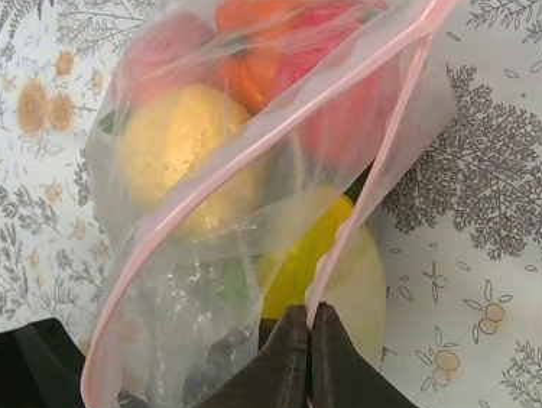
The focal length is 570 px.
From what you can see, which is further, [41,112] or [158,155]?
[41,112]

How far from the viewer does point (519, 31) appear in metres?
0.269

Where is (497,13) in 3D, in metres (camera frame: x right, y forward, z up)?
(0.111, 0.275, 0.093)

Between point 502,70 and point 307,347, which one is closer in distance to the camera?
point 307,347

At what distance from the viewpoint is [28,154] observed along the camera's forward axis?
0.510m

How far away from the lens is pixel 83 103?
18.25 inches

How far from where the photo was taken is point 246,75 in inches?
10.79

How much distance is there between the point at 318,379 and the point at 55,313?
44.1 cm

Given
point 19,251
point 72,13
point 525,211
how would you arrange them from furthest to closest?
point 19,251 → point 72,13 → point 525,211

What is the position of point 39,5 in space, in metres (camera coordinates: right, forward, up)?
(-0.191, 0.499, 0.164)

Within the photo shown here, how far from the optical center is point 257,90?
0.872ft

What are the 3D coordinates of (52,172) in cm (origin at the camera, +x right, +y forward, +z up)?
(-17.9, 48.7, 2.5)

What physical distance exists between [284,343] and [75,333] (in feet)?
1.319

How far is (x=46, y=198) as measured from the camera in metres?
0.493

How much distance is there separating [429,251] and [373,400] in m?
0.222

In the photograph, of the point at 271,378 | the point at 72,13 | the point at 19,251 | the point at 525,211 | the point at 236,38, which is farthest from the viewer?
the point at 19,251

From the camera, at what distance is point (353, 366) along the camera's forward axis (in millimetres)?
97

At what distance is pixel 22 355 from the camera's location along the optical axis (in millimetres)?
276

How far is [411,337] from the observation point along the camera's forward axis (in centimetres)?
29.7

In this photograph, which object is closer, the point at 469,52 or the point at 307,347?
the point at 307,347

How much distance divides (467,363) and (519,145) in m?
0.112

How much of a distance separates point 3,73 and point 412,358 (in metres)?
0.439

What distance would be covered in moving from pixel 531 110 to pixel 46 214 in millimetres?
390
